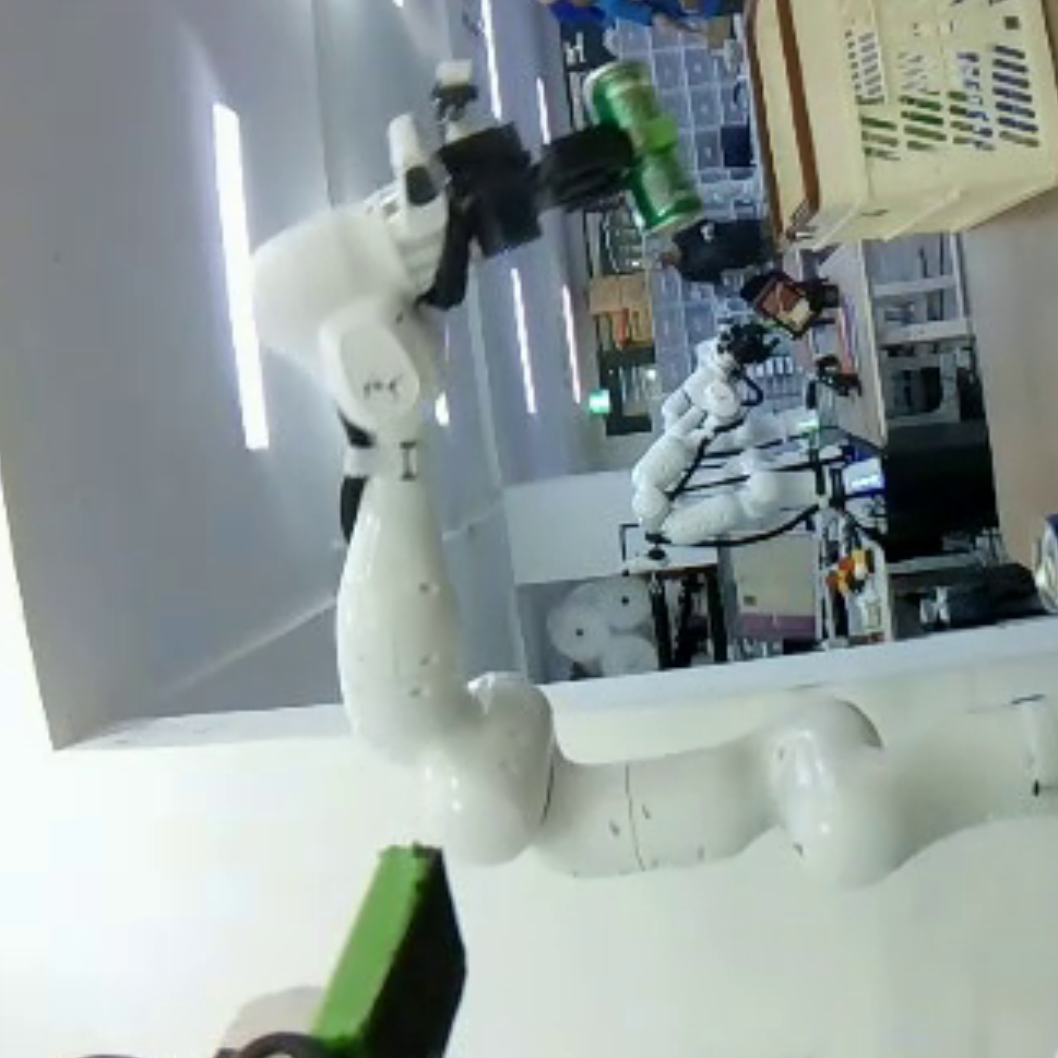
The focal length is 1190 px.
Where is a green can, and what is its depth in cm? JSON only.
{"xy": [623, 99], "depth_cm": 84.8}
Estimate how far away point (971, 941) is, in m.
2.177
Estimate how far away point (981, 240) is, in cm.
113.9
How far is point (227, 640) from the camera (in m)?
3.179
